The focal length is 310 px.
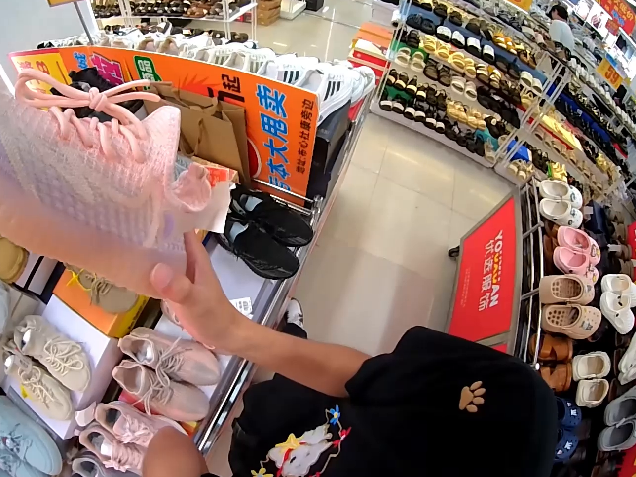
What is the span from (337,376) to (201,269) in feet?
0.746

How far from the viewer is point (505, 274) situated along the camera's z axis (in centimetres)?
119.6

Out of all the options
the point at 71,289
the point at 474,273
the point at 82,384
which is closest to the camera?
the point at 82,384

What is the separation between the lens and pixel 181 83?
1.987 ft

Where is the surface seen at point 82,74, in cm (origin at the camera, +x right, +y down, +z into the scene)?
(-62.3, -46.1, 55.3)

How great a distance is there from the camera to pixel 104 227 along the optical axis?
0.143m

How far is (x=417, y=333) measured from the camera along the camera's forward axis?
0.385 m

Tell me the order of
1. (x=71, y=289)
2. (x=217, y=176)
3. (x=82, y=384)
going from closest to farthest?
1. (x=217, y=176)
2. (x=82, y=384)
3. (x=71, y=289)

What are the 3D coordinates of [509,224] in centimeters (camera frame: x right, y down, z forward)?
(99.4, -7.2, 133.8)

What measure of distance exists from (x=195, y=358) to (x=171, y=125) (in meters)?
0.574

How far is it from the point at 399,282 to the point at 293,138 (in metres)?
1.315

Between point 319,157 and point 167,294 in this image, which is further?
point 319,157

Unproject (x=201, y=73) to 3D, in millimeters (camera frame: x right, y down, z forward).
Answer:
(-244, -368, 562)

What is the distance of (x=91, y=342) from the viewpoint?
496mm

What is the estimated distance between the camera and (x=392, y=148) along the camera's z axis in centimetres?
228.9

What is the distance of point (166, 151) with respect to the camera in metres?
0.164

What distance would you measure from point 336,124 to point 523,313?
1009 mm

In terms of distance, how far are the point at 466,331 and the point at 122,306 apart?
1.400m

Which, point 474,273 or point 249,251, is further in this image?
point 474,273

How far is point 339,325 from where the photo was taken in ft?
4.893

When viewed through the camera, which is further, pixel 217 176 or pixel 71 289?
pixel 71 289

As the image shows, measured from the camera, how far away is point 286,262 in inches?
28.84

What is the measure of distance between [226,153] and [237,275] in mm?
309
